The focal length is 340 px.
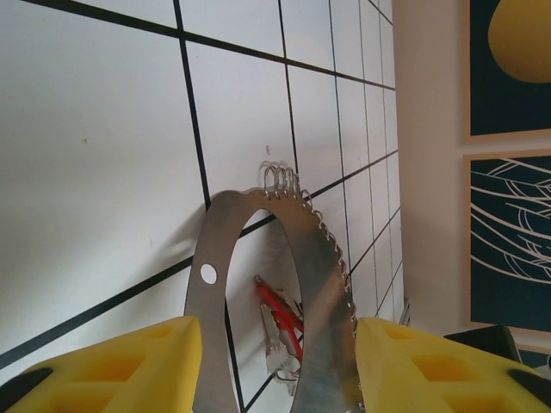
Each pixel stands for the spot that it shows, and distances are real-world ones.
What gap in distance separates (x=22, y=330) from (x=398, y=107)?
25.01 inches

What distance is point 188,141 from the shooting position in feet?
0.51

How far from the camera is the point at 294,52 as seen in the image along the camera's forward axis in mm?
245

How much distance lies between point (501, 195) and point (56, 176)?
2.160ft

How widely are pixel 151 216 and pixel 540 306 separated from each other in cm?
70.6

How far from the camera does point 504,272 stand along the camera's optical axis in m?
0.60

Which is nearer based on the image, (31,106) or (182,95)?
(31,106)

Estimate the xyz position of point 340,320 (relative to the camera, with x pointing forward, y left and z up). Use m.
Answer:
(0.194, -0.038, -0.064)

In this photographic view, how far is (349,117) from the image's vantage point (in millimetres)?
354

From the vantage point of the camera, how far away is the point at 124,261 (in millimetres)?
127

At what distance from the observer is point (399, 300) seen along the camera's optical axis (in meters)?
0.60

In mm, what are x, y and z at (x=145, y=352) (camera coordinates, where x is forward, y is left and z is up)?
(72, 27, -31)

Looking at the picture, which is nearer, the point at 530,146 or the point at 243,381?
the point at 243,381

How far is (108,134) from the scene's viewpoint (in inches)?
4.75

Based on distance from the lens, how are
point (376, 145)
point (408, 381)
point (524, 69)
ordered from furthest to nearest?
point (524, 69) > point (376, 145) > point (408, 381)

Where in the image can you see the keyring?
(322, 274)

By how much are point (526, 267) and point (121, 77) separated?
69.3cm

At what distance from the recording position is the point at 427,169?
62.0 cm
